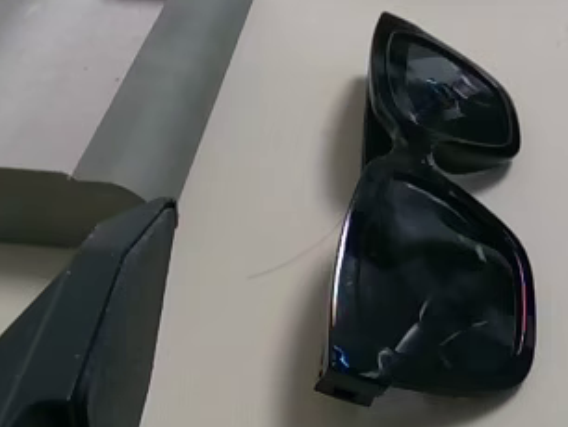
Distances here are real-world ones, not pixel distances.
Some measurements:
> How much distance lies between pixel column 121, row 30 and pixel column 34, row 21, point to point? Roughly is fine. Answer in a sentence.
My estimate is 33 millimetres.
> which of pixel column 34, row 21 and pixel column 522, row 409 does the camera see from farther away
Answer in a sentence.
Pixel column 34, row 21 is more distant.
> please estimate depth for pixel column 531, row 353
Roughly is fine. Answer in a sentence.
That's 169 millimetres.
> quick check: pixel column 490, row 331 or pixel column 318, row 108 closer to cam? Tell me briefly.
Pixel column 490, row 331.
> Which is the more distant of pixel column 73, row 203 and pixel column 121, row 30? Tell me briefly.
Pixel column 121, row 30, by depth.
